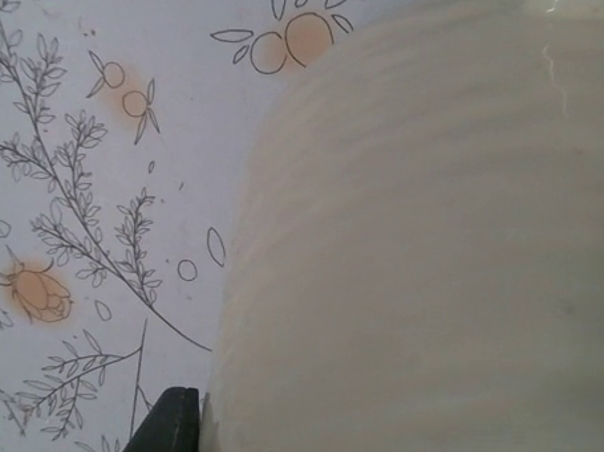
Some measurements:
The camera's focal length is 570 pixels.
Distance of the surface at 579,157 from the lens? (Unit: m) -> It's 0.075 m away.
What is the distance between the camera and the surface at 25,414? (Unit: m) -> It's roughly 0.180 m from the lens.
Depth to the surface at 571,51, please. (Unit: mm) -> I'd estimate 87 mm.
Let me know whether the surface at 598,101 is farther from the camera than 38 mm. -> yep
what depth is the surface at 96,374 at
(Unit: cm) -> Around 17.2 cm.
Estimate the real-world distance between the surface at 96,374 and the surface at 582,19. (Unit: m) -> That's roughly 0.155 m.
